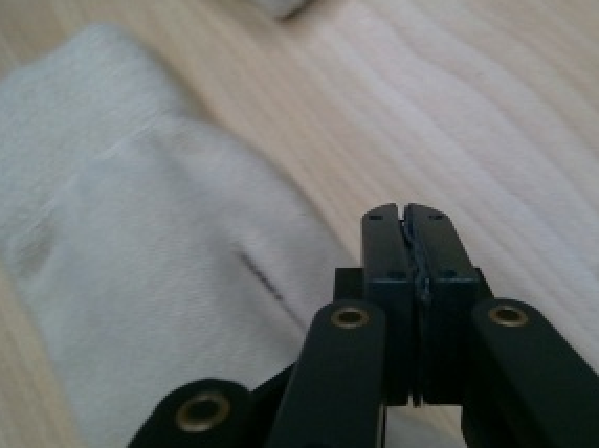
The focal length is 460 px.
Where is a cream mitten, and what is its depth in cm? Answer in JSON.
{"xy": [170, 254], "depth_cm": 11.8}
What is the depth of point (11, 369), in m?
0.139
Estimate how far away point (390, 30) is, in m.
0.167
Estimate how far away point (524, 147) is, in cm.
15.0
